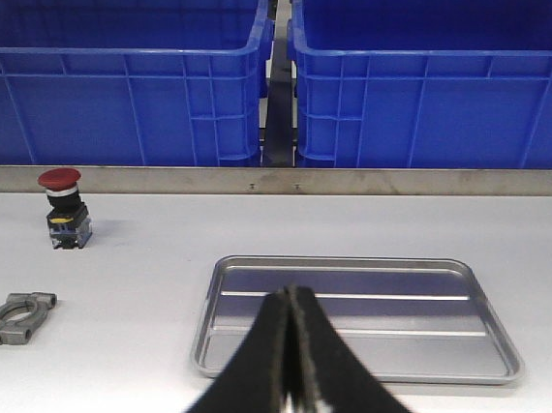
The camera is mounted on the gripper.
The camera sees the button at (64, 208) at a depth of 47.8 centimeters.
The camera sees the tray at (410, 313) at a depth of 39.9 centimeters.
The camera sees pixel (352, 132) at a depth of 56.6 centimeters.
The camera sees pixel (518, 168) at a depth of 58.6 centimeters.
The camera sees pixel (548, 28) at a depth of 74.0 centimeters.
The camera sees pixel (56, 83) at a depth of 54.2 centimeters.
